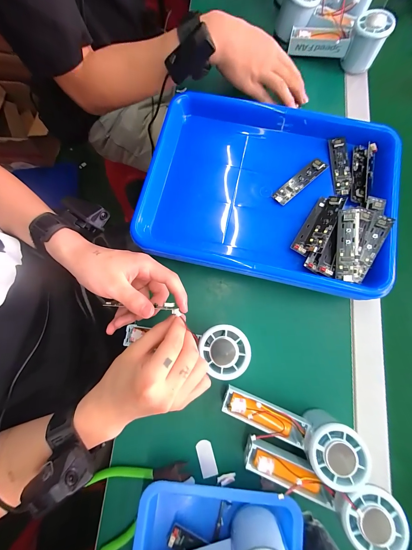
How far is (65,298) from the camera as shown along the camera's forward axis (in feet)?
1.125

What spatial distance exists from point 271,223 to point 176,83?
0.261 metres

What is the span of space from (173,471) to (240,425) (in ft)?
0.308

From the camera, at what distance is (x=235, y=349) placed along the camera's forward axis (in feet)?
0.838

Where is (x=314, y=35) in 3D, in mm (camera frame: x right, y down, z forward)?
(188, -417, 384)

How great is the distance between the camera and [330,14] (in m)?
0.384

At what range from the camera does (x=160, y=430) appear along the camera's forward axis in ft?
0.995

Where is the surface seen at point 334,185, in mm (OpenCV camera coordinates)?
(186, -131, 328)

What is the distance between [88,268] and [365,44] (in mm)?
549

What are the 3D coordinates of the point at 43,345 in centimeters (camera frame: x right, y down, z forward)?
(-23.2, 9.9, 32.5)

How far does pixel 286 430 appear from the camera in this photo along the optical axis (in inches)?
10.42

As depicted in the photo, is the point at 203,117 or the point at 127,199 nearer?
the point at 203,117

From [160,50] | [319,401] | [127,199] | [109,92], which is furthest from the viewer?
[127,199]

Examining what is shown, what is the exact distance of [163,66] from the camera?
1.094ft

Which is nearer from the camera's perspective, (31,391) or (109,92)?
(31,391)

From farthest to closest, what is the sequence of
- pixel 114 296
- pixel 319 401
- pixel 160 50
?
pixel 160 50 → pixel 319 401 → pixel 114 296

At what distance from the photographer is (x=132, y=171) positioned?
0.752 meters

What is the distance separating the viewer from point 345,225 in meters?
0.292

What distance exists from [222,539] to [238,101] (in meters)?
0.549

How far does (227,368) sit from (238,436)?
0.358 feet

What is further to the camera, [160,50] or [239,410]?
[160,50]

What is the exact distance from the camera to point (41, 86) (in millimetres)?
581

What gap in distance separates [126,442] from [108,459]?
27 mm
